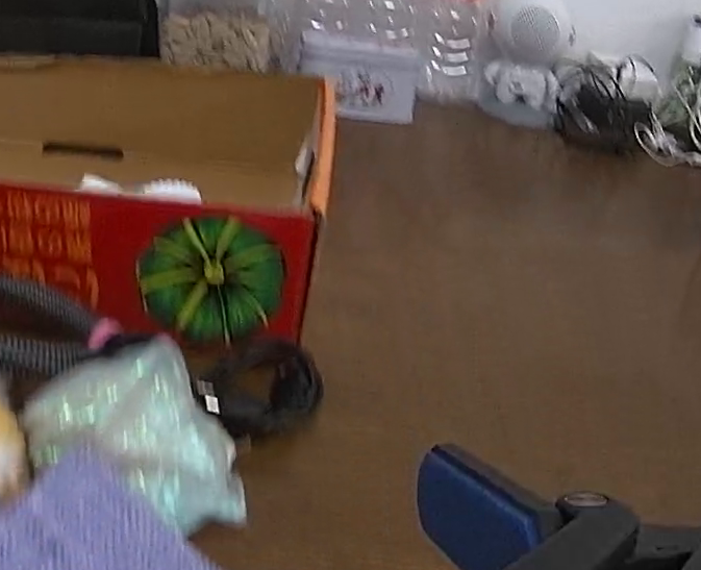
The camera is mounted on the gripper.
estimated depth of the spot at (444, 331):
37.3 cm
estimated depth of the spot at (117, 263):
29.8 cm
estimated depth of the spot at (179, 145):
50.8 cm
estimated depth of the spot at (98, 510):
18.3 cm
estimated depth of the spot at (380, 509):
26.2 cm
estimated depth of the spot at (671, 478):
29.7 cm
